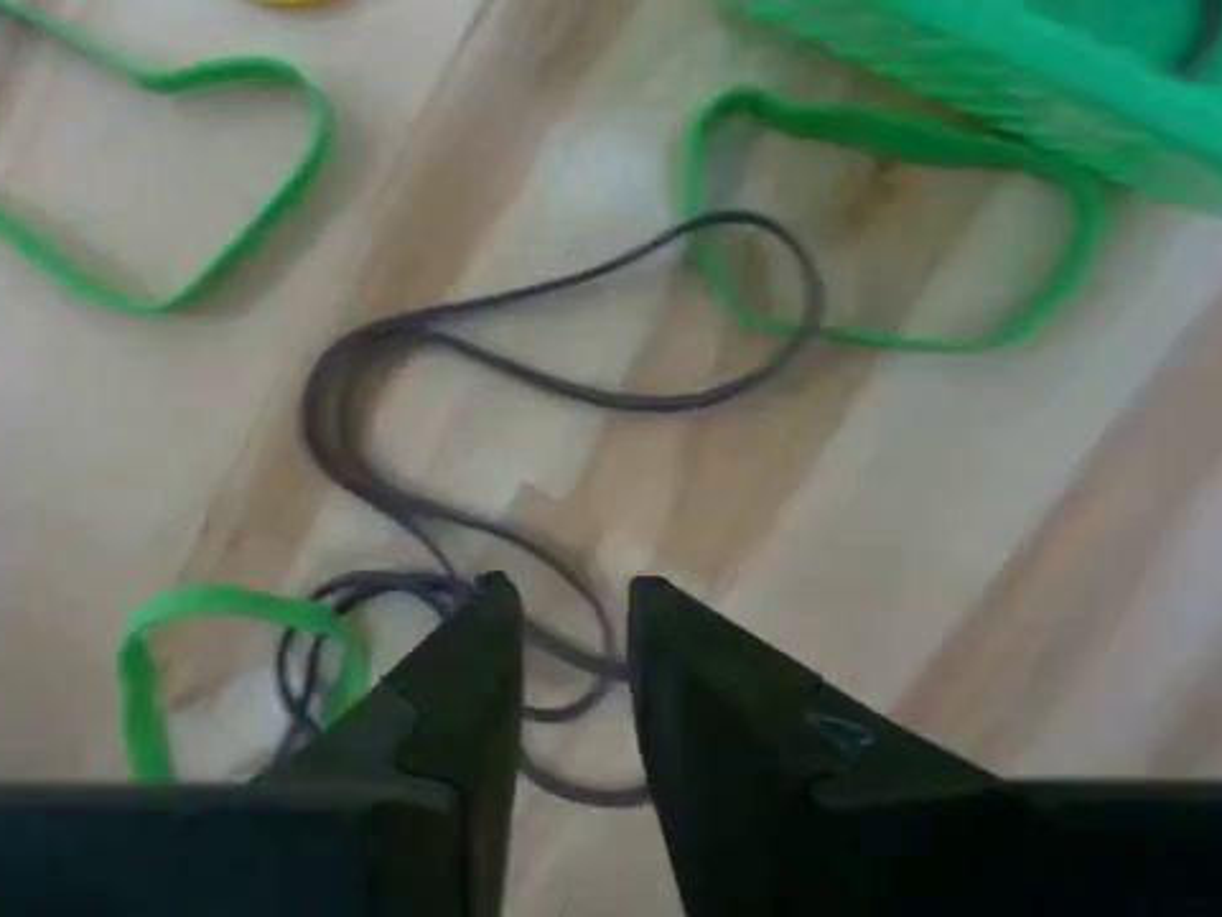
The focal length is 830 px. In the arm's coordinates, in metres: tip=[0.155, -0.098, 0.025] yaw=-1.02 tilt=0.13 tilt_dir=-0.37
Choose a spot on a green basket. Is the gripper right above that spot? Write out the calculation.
Green basket: at (1146, 87)
Where the gripper would land: (539, 520)
Error right in the picture ≈ 0.049 m
Error up in the picture ≈ 0.060 m
Picture right, in the arm's axes = (cos(yaw), sin(yaw)) = (cos(-1.02), sin(-1.02)) = (0.523, -0.852)
Picture up, in the arm's axes = (-sin(yaw), cos(yaw)) = (0.852, 0.523)
Move = error right × picture right + error up × picture up = 0.049 × (0.523, -0.852) + 0.060 × (0.852, 0.523) = (0.077, -0.010) m
New position = tip + move = (0.155, -0.098) + (0.077, -0.010) = (0.232, -0.108) m
Distance to move = √(0.077² + (-0.010)²) = 0.078 m
Lined up (within 0.02 m)? 0.078 ≥ 0.02, so no
